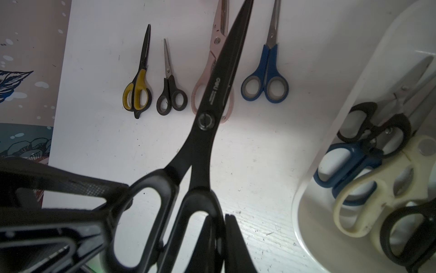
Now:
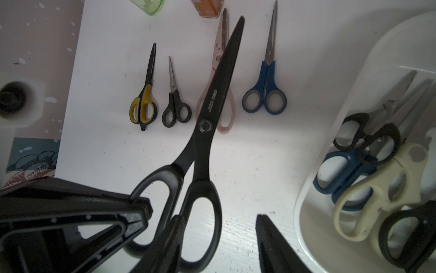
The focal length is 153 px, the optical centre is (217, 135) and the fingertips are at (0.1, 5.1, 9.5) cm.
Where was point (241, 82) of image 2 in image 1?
[241, 67]
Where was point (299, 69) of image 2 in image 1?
[304, 54]
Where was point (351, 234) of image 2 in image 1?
[351, 230]
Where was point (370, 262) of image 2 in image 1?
[370, 259]
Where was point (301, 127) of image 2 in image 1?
[303, 117]
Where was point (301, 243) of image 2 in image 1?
[298, 237]
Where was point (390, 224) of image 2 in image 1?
[393, 220]
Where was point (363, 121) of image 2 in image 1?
[371, 111]
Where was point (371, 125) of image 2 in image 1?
[379, 115]
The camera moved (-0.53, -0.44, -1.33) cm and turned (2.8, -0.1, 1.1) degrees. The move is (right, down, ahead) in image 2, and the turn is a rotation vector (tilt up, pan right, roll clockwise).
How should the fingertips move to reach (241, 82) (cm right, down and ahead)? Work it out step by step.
In image 1: (241, 67)
Lens distortion: small
With the camera's turn undone = (241, 67) rotated by (-2.8, 0.1, -1.1) degrees = (240, 75)
Shift in y = 75 - 82 = -7 px, too small to triangulate
Depth by eye ≈ 25.6 cm
Right of the camera ≈ 4.1 cm
Down from the camera ≈ -8.3 cm
From the fingertips = (right, down, depth) - fingertips = (4.1, -8.3, 25.6) - (0.1, 5.1, 9.5) = (4.0, -13.4, 16.1) cm
Would the fingertips close on that exact spot? no
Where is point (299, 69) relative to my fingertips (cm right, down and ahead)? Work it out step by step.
In image 1: (304, 54)
Lens distortion: small
With the camera's turn undone = (304, 54) rotated by (-2.8, 0.1, -1.1) degrees = (301, 62)
Shift in y = 62 - 69 = -7 px, too small to triangulate
Depth by eye ≈ 22.6 cm
Right of the camera ≈ 12.2 cm
Down from the camera ≈ -9.1 cm
From the fingertips = (right, down, depth) - fingertips = (12.2, -9.1, 22.6) - (0.1, 5.1, 9.5) = (12.1, -14.2, 13.1) cm
Would the fingertips close on that exact spot? no
